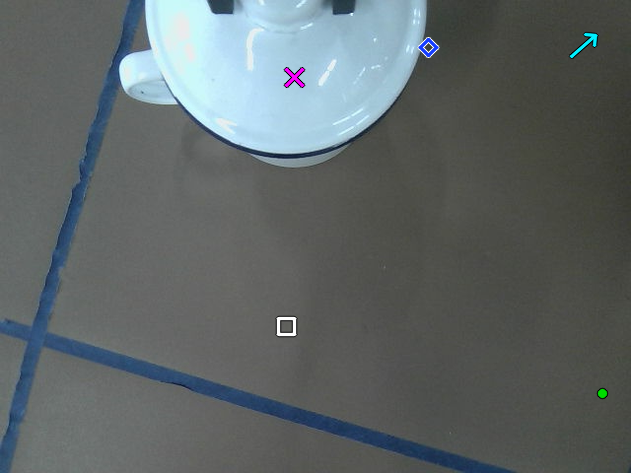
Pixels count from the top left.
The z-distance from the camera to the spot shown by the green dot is twenty-nine centimetres.
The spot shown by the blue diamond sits twenty-eight centimetres from the camera.
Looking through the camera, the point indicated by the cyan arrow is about twenty-nine centimetres away.
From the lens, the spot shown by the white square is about twenty-nine centimetres away.
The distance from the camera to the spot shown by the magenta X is sixteen centimetres.
